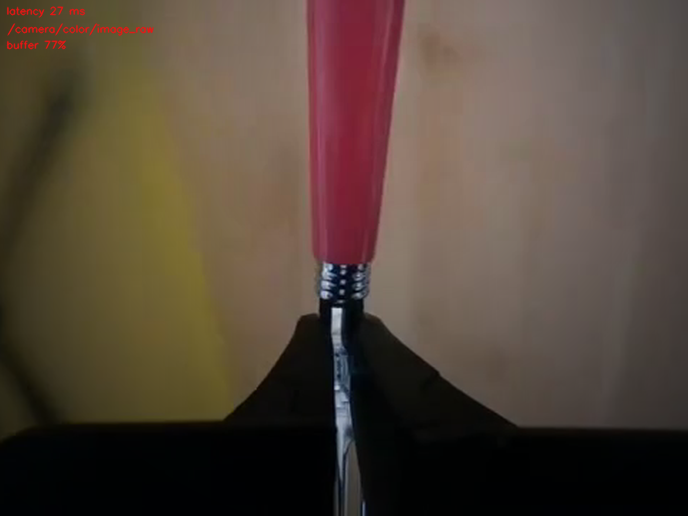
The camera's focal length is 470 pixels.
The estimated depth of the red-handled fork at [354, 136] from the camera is 84 mm.
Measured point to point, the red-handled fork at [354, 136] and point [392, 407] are 47 mm apart.
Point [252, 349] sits 219 mm from the camera.
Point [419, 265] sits 209 mm from the camera.
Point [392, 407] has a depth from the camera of 69 mm.
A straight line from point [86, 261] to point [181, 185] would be 59 mm long.
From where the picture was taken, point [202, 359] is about 220 mm away.
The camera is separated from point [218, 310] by 213 mm.
